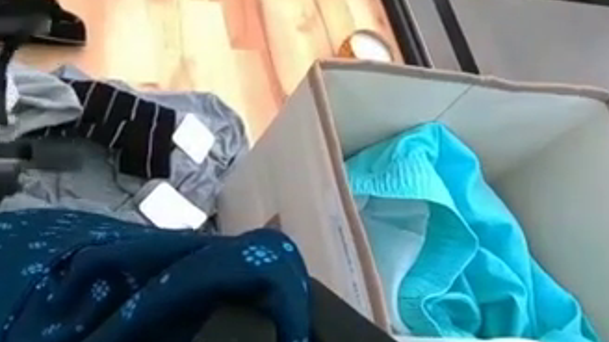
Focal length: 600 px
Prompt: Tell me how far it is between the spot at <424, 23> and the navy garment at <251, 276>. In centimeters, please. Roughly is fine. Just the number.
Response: 204

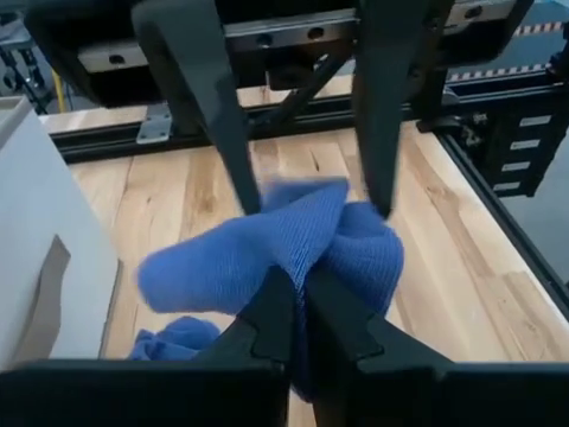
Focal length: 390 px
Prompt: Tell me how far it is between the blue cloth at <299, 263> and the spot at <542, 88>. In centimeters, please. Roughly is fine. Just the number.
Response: 74

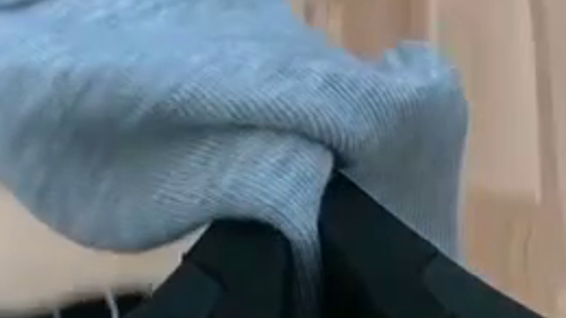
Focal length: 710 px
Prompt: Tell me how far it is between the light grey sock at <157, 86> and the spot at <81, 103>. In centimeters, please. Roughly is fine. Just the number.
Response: 1

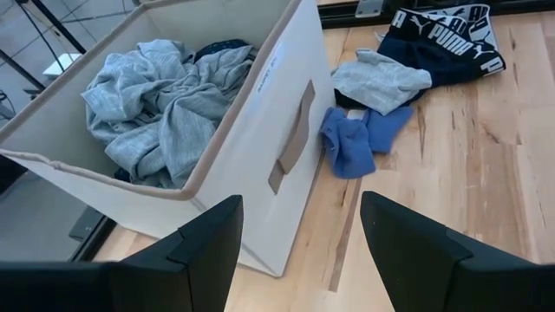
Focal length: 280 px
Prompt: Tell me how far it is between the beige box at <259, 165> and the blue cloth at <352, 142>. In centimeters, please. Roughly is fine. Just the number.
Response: 18

